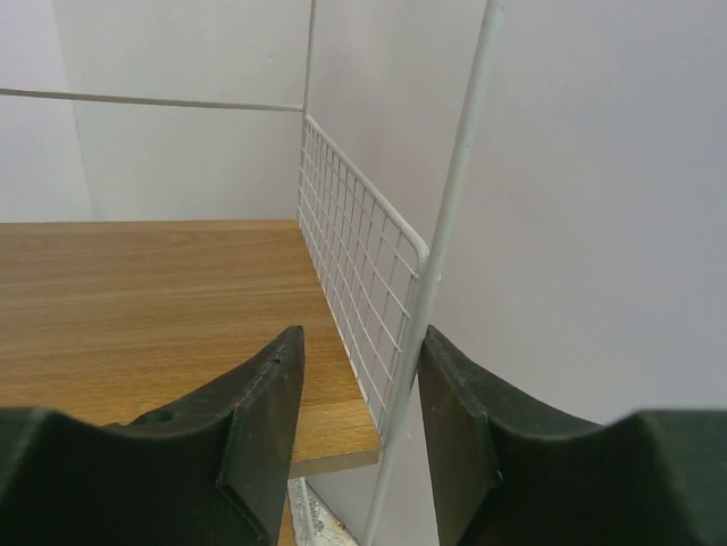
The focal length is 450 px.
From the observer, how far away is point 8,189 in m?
0.626

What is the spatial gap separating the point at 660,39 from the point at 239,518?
0.625 ft

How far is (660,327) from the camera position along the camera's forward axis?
0.177m

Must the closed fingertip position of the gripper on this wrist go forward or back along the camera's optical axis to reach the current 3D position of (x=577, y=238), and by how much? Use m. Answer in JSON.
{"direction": "forward", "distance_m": 0.045}

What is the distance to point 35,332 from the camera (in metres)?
0.171

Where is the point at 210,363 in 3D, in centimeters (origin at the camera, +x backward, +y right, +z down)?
(-16.8, -5.8, 3.2)

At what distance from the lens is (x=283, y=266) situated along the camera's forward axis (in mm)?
228

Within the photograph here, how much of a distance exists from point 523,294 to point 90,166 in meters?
0.678

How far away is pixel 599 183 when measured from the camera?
0.182 metres

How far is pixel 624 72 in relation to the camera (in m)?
0.163

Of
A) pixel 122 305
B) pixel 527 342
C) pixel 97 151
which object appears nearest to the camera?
pixel 122 305

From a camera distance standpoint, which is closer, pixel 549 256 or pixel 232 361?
pixel 232 361

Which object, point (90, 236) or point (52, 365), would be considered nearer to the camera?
point (52, 365)

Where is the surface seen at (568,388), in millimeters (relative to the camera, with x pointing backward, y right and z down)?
(-215, 99, 54)

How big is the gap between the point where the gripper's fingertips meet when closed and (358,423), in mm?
34

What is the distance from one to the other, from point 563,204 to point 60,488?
0.660 feet

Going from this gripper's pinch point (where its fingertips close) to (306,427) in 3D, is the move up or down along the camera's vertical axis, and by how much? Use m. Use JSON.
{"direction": "down", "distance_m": 0.032}

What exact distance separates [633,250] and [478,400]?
0.133 meters

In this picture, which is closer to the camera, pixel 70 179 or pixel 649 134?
pixel 649 134

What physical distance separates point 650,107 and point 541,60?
0.048 m

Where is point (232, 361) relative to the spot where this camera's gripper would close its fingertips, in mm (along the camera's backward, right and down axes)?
(-22, -49, 13)

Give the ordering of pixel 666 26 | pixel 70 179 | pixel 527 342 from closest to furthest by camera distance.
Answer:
pixel 666 26
pixel 527 342
pixel 70 179

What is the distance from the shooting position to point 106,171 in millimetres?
619

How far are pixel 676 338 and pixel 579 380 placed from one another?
0.157 feet

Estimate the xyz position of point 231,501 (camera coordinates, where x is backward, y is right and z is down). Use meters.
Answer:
(-0.069, -0.021, 0.035)

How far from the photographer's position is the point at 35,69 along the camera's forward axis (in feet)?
1.941

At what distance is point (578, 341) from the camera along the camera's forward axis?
0.673ft
